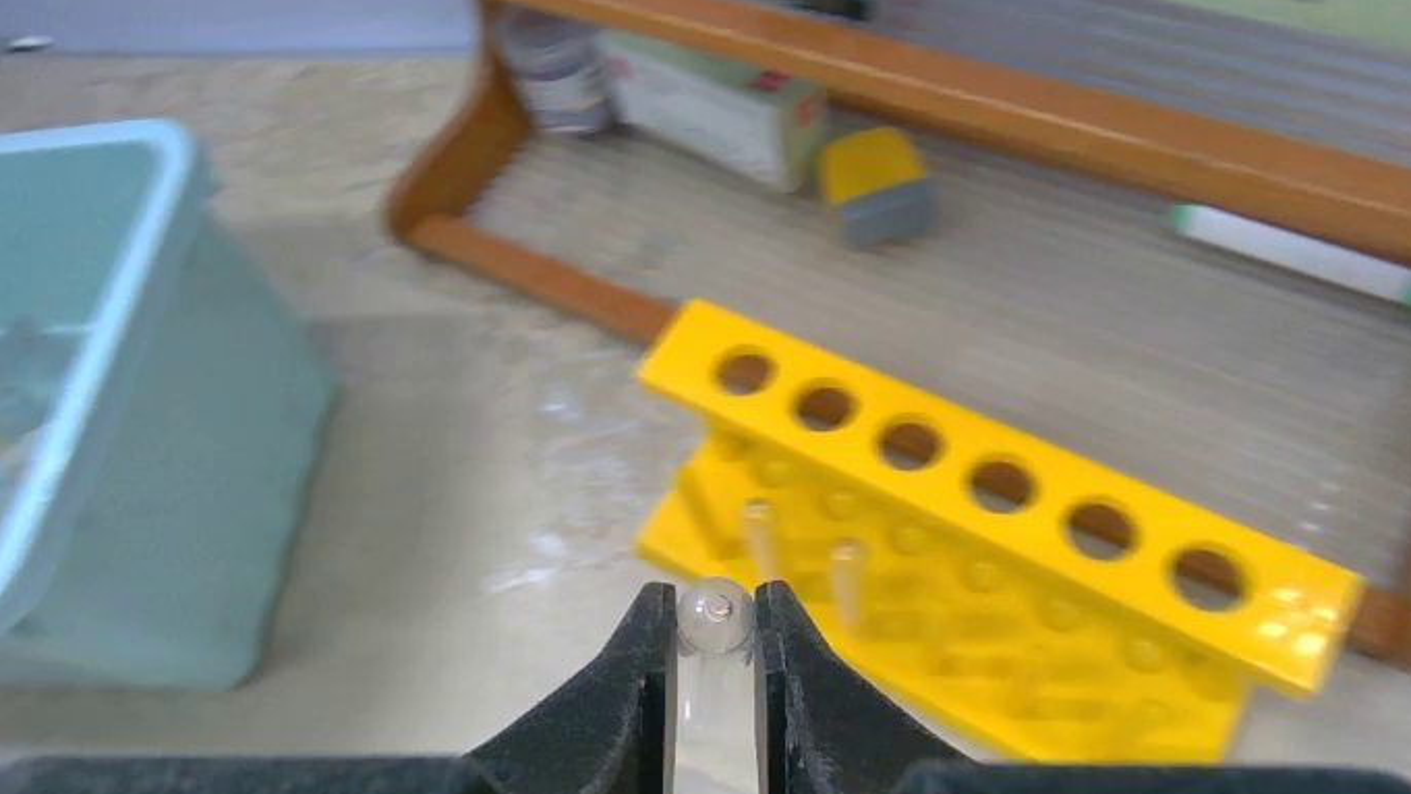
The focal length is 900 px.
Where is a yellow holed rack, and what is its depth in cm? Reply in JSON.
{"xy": [1049, 643], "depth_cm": 32.8}
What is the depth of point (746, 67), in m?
0.397
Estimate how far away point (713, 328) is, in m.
0.321
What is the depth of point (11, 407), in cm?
36.9
